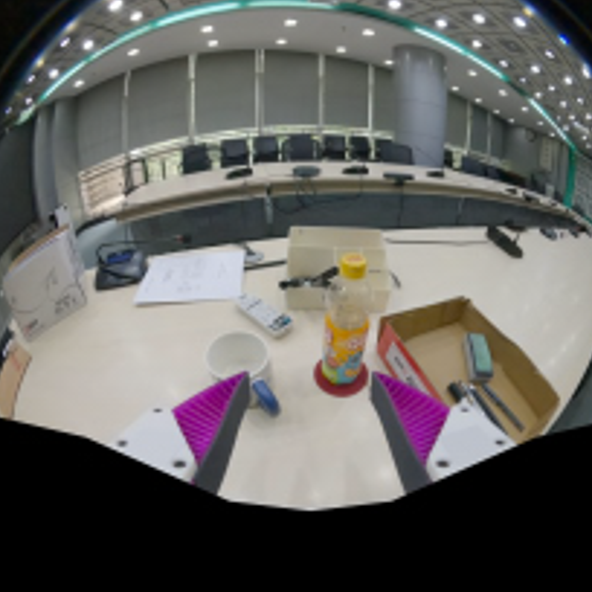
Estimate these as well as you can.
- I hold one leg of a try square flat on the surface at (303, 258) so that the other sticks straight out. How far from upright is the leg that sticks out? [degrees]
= 64
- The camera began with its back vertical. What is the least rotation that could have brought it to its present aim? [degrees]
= 37
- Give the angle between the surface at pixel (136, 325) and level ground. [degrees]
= 0
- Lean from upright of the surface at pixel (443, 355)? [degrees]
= 90
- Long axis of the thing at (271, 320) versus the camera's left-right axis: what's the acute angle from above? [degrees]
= 41
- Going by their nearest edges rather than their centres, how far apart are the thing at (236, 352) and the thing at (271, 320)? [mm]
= 69
